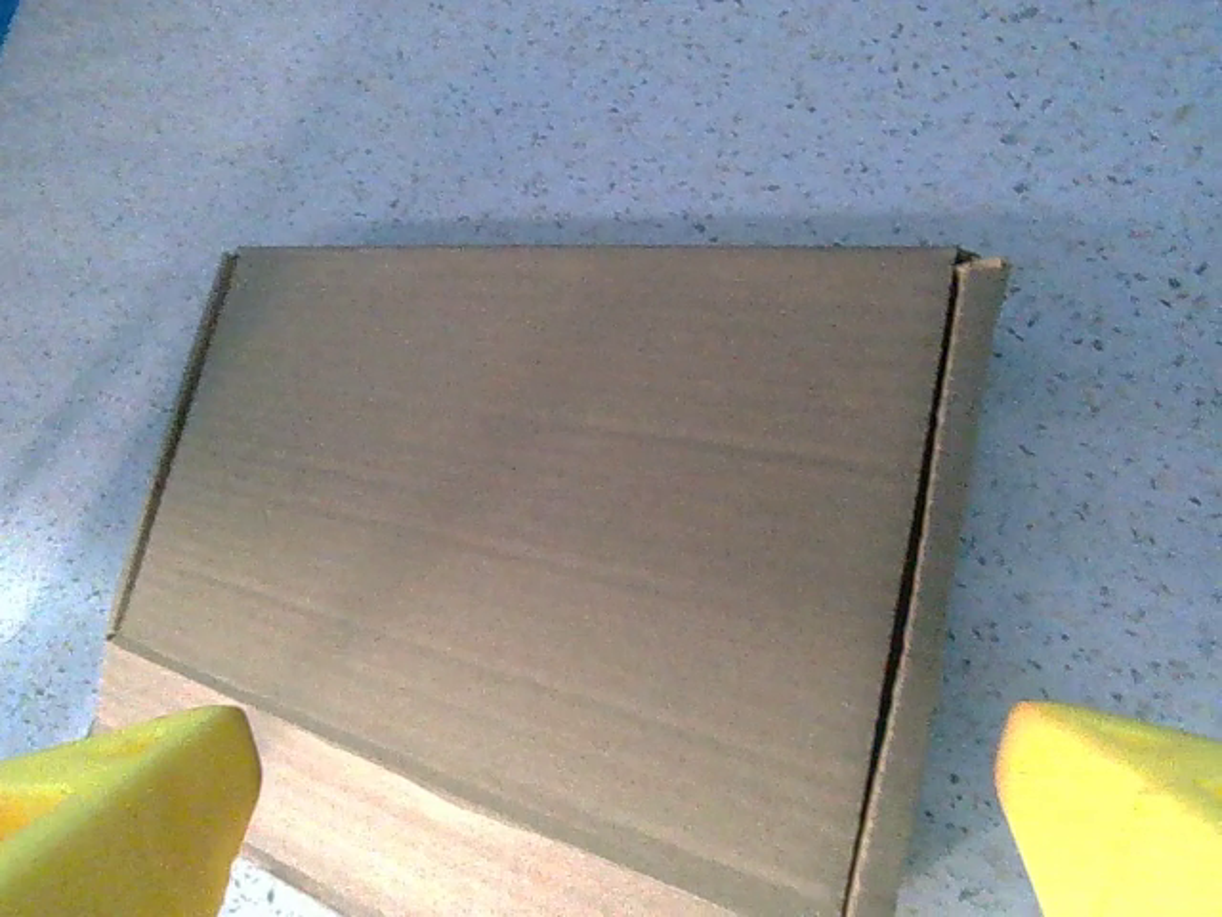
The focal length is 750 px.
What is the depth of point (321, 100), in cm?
38.4
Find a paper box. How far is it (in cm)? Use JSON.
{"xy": [554, 535], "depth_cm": 20.6}
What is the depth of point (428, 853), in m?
0.205
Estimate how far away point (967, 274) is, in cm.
17.6
